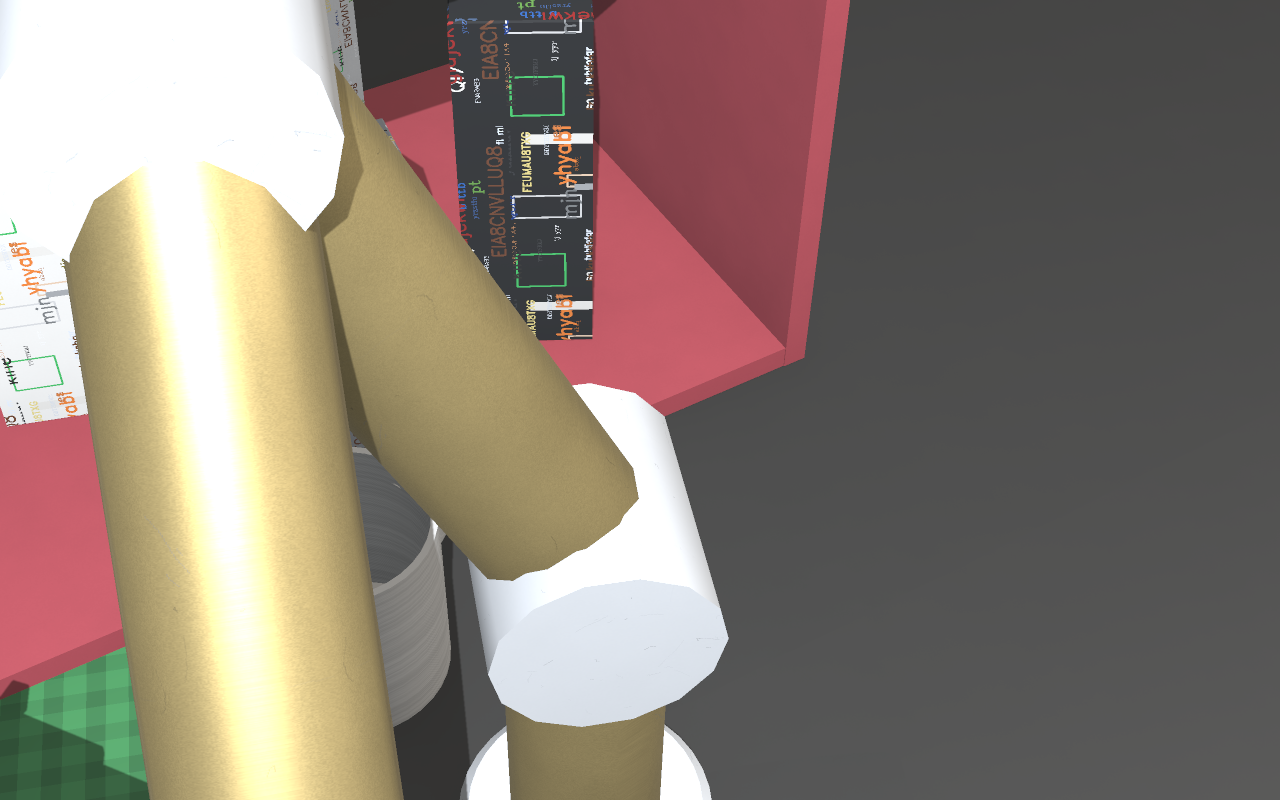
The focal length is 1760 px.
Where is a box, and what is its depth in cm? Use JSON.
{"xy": [527, 152], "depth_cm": 80.0}
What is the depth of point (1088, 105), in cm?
105.7
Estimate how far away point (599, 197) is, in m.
0.966
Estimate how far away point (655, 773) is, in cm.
64.6
